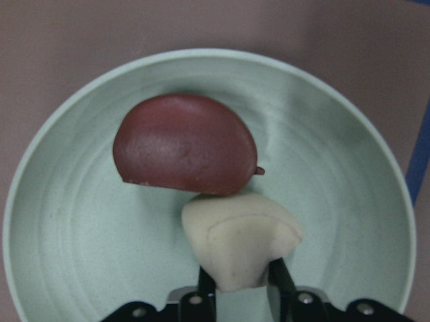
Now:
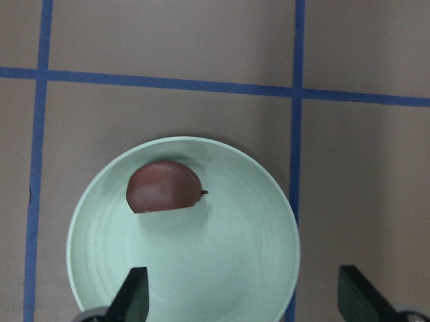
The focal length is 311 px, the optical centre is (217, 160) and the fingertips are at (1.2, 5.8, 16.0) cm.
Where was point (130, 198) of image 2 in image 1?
[119, 153]
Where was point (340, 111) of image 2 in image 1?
out of view
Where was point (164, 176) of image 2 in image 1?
[191, 126]
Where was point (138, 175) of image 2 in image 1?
[142, 114]
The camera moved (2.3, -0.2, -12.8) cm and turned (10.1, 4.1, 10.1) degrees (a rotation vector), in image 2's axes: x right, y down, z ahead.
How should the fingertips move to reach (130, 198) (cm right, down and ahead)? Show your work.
In image 1: (119, 153)
Lens distortion: small
Without the rotation = (119, 153) rotated by (-10.1, -4.1, -10.1) degrees = (97, 229)
Disparity in x = 97 - 130 = -33 px
Pixels from centre = 97 - 217 = -120 px
Depth = (focal length × move right - pixels from centre × move ahead) / disparity = (311 × 2.3 - (-120) × (-12.8)) / (-33) = (715.3 - 1536) / (-33) = -820.7 / (-33) = 24.9 cm
Right of the camera = (x - centre x) × depth / focal length = (130 - 217) × 24.9 / 311 = -7.0 cm
Down from the camera = (y - centre y) × depth / focal length = (198 - 160) × 24.9 / 311 = 3.0 cm
Offset = (right, down, depth) - fingertips = (-7.0, 3.0, 24.9) - (1.2, 5.8, 16.0) = (-8.2, -2.8, 8.9) cm
Between the fingers? no
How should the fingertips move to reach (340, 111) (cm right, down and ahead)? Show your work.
In image 1: out of view, so can't triangulate
Depth ≈ 30.9 cm
Right of the camera = (x - centre x) × depth / focal length = (340 - 217) × 30.9 / 311 = 12.2 cm
Down from the camera = (y - centre y) × depth / focal length = (111 - 160) × 30.9 / 311 = -4.9 cm
Offset = (right, down, depth) - fingertips = (12.2, -4.9, 30.9) - (1.2, 5.8, 16.0) = (11.0, -10.7, 14.9) cm
Between the fingers? no
